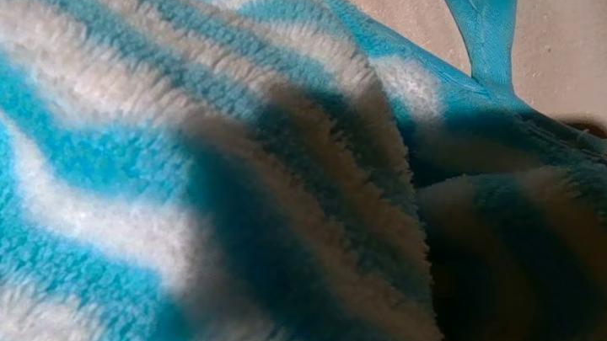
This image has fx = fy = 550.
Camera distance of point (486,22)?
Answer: approx. 15.3 cm
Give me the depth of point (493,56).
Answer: approx. 15.3 cm
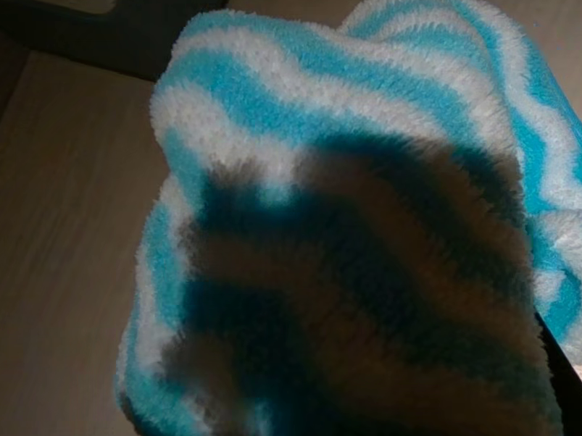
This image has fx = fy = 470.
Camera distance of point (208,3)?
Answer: approx. 34.9 cm
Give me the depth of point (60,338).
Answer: approx. 35.7 cm
